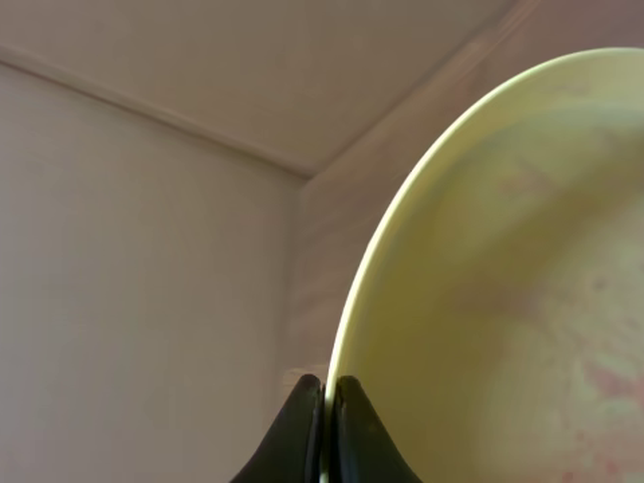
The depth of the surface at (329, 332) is 680 millimetres.
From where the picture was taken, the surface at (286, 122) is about 764 millimetres away.
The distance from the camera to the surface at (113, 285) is 724 millimetres.
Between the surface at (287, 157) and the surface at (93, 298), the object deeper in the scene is the surface at (287, 157).
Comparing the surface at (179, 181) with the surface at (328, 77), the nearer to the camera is the surface at (328, 77).
